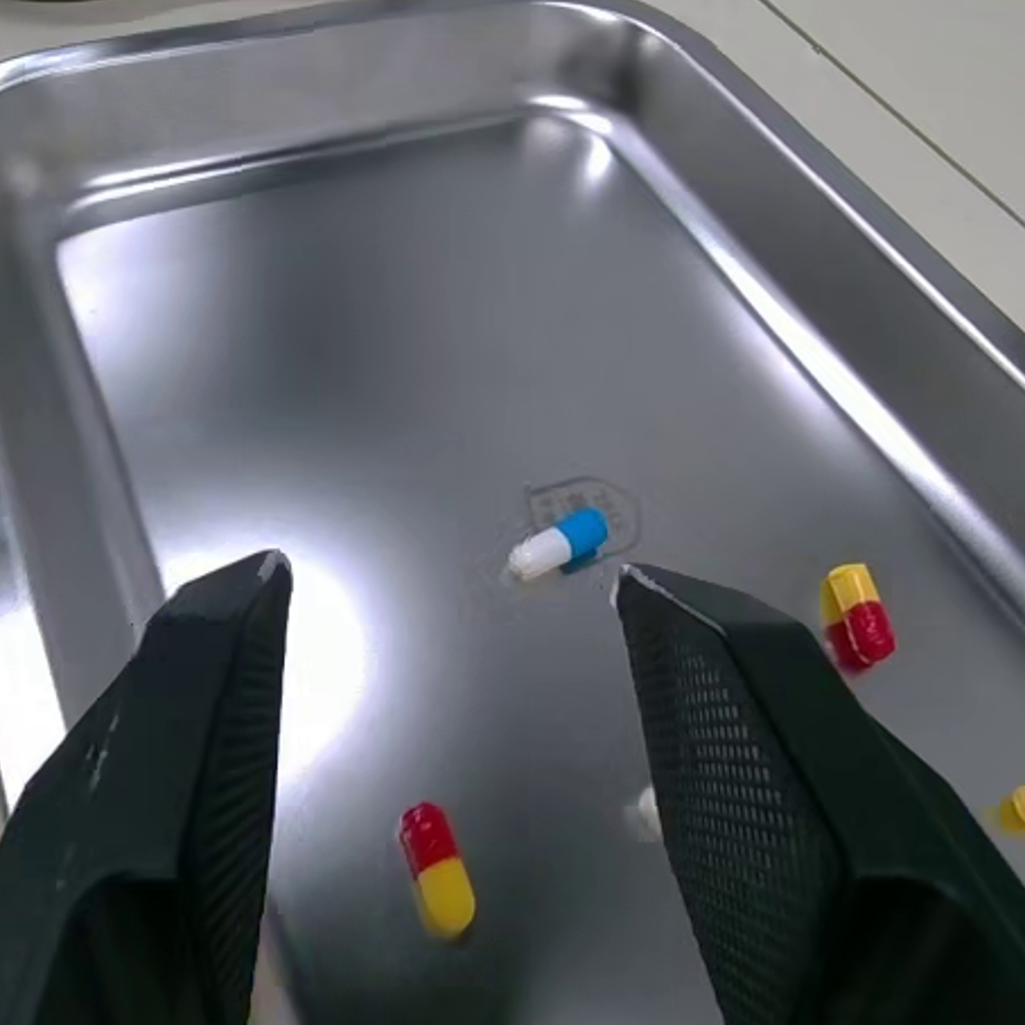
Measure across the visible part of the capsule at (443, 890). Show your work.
Actual span ≈ 2.0 cm
Opposite edges: (420, 805), (456, 936)
Span in the image = √((456 - 420)² + (936 - 805)²) = 136 px
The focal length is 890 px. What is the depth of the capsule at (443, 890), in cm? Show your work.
Depth = focal length × actual span / span in the image = 890 × 2.0 / 136 = 13.1 cm
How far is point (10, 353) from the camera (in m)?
0.179
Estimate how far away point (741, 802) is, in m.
0.071
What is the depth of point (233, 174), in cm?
23.3
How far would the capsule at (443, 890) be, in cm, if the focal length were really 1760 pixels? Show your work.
Depth = focal length × actual span / span in the image = 1760 × 2.0 / 136 = 25.9 cm
